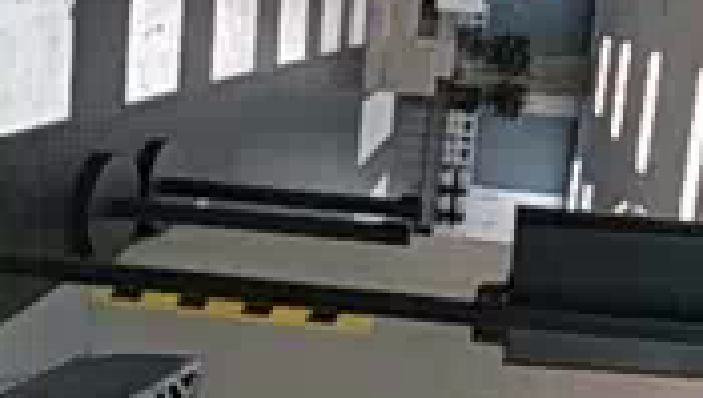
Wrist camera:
Please report the distance between the lens and the spot at pixel column 411, row 110. No need to be exact. -> about 8.2 m
Estimate the distance that separates the spot at pixel column 327, row 86 and the spot at pixel column 411, row 110. No need to be exact. -> about 3.2 m
what depth is the spot at pixel column 612, row 138 at
No need to be exact. -> about 8.2 m
Which one's nearer, the spot at pixel column 327, row 86 or the spot at pixel column 632, row 391? -> the spot at pixel column 632, row 391
